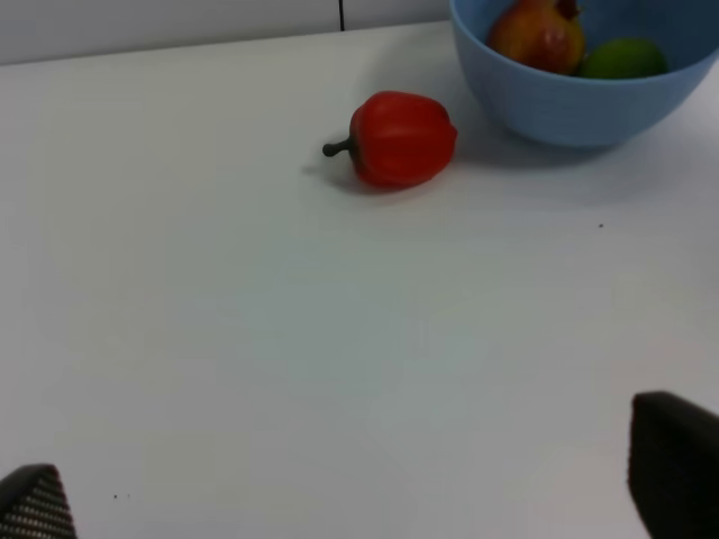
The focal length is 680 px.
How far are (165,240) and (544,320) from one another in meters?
0.26

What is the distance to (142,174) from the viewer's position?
52.1 cm

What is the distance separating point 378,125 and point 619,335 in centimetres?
21.1

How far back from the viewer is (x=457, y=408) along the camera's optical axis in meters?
0.39

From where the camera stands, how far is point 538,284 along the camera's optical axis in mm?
453

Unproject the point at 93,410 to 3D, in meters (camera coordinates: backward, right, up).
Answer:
(-0.391, -0.155, -0.078)

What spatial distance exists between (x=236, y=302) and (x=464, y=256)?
0.516 feet

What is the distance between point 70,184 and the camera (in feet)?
1.68

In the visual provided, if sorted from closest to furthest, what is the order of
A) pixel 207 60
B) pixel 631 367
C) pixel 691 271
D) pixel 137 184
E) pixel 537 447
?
pixel 537 447
pixel 631 367
pixel 691 271
pixel 137 184
pixel 207 60

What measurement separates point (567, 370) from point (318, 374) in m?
0.15

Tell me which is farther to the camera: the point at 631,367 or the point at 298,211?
the point at 298,211

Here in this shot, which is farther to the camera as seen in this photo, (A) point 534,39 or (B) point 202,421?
(A) point 534,39

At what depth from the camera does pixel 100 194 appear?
0.51 meters

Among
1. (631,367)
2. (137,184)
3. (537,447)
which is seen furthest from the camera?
(137,184)

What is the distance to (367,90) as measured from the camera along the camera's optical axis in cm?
59.2

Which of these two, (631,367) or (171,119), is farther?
(171,119)

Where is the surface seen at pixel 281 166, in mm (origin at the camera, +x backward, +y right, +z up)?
(-527, -65, 83)

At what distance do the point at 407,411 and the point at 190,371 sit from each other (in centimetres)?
13.1

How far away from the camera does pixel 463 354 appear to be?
16.41 inches

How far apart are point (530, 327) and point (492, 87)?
6.76 inches

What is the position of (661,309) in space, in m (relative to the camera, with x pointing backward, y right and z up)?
(-0.440, 0.189, -0.023)

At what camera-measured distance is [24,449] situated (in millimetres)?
375

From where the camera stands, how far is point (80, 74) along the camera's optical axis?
0.60 metres
